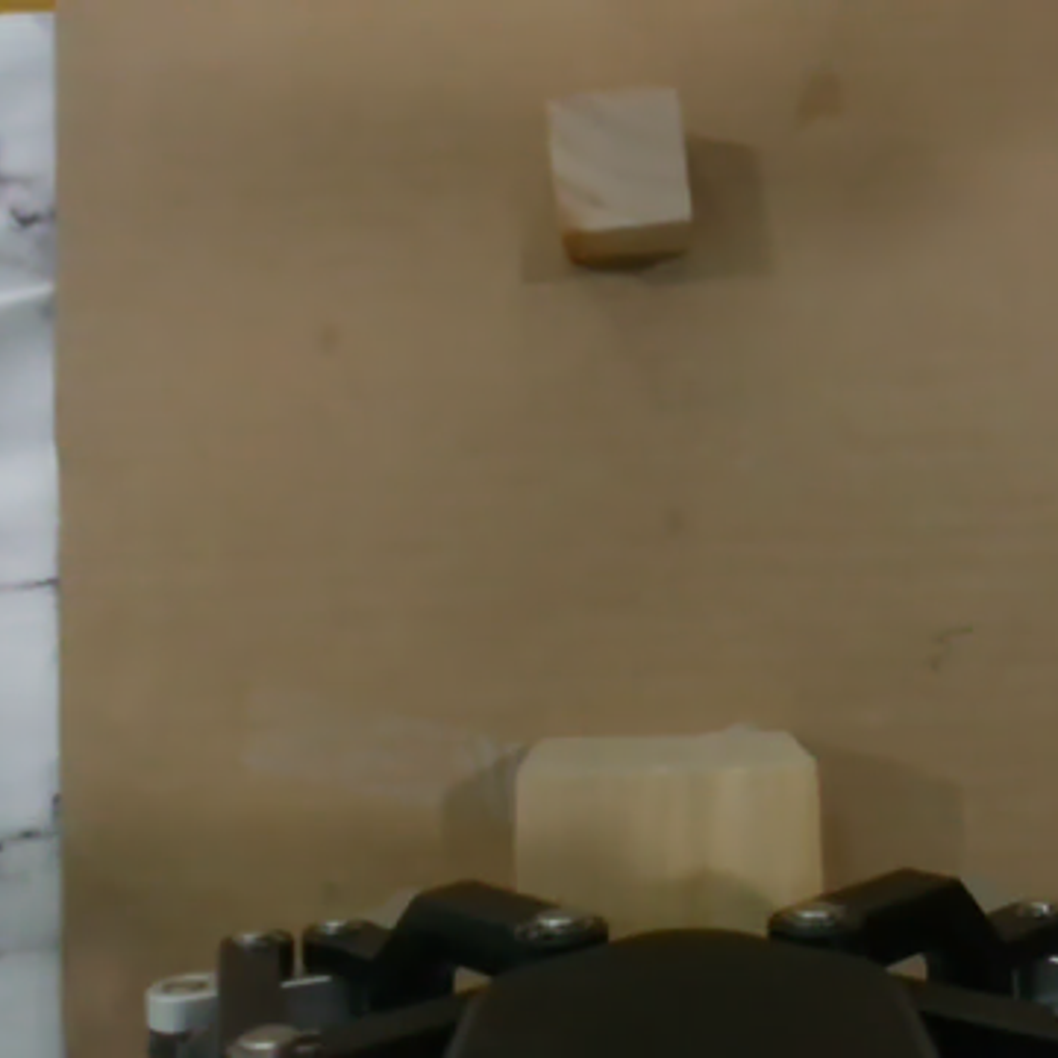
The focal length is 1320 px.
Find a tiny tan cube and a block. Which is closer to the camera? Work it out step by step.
Tiny tan cube: pixel (621, 163), depth: about 29.4 cm
Block: pixel (665, 827), depth: about 26.0 cm
Depths: 26.0 < 29.4
Closer: block
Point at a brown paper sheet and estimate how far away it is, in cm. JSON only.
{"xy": [815, 483], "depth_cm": 32.2}
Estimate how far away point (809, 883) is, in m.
0.263
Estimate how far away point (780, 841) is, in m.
0.261
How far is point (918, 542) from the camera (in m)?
0.323
